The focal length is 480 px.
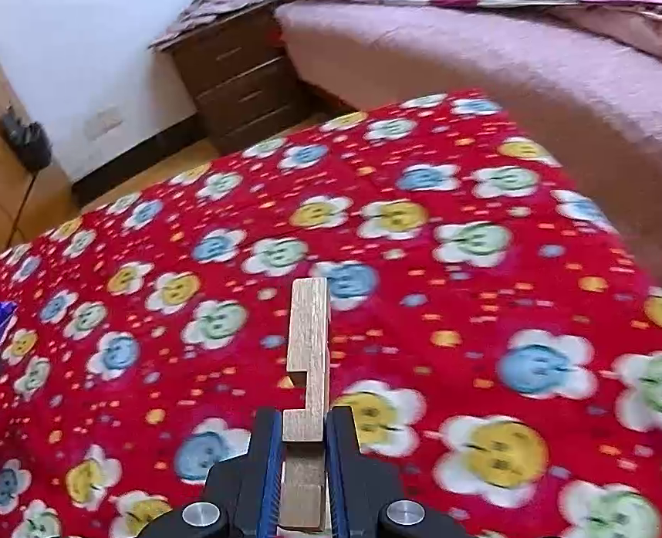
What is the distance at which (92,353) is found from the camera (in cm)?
27.5

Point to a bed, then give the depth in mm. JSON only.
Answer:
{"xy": [589, 25], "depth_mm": 704}

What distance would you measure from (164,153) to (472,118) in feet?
6.318

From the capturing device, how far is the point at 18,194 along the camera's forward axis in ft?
4.189

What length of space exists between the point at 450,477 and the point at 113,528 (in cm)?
14.9

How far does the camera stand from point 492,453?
158 millimetres

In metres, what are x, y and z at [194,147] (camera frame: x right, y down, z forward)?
(-0.601, -0.543, 2.012)

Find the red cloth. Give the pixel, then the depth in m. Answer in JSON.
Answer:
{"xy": [396, 249], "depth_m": 0.259}

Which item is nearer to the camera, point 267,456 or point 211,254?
point 267,456

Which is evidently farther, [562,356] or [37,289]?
[37,289]

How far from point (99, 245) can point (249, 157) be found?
0.497ft

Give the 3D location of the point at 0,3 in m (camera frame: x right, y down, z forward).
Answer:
(-1.315, -1.114, 1.368)

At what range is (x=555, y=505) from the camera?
0.135m

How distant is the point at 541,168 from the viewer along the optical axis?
0.272 meters

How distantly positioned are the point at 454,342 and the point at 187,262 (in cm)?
19.5

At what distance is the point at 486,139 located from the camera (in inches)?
12.39

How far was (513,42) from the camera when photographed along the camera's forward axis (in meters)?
0.749

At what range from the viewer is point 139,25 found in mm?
1691

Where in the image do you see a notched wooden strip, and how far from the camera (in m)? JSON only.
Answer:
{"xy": [307, 357], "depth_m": 0.133}

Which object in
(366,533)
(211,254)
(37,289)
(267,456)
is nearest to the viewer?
(366,533)
